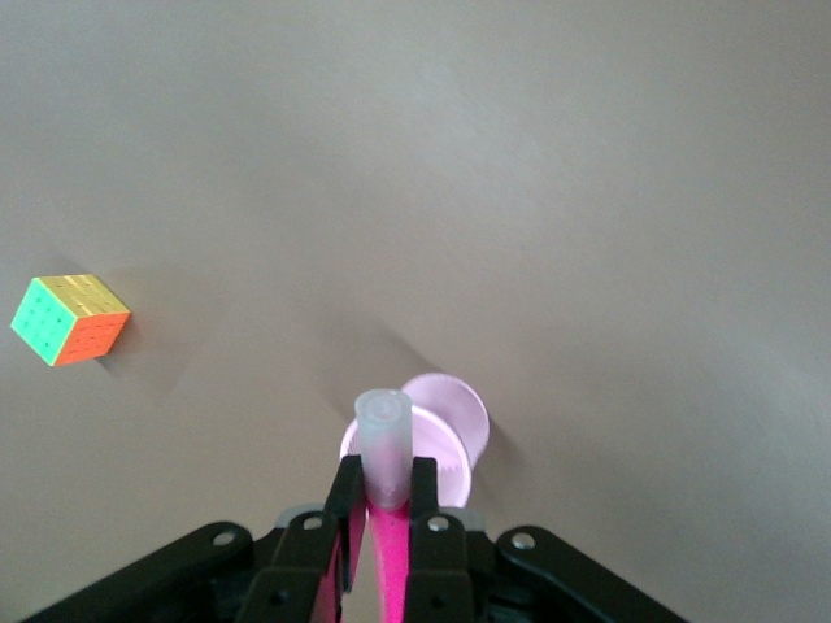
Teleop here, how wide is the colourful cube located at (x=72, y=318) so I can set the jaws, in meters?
0.092m
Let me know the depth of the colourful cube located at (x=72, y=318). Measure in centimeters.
44.1cm
